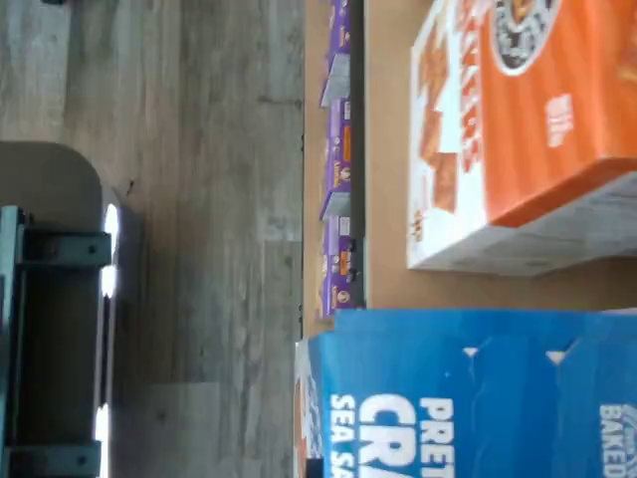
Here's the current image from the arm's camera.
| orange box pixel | x=518, y=129 |
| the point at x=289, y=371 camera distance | 1029 millimeters |
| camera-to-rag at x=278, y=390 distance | not visible |
